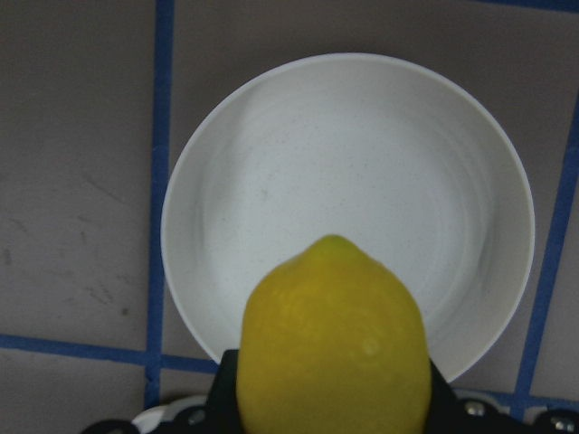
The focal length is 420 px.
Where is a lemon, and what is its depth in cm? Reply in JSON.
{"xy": [335, 362], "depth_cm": 10.7}
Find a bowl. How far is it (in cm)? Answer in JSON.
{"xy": [366, 148], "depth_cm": 23.4}
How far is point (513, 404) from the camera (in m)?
0.267
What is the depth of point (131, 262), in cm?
25.5
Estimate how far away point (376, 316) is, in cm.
11.2
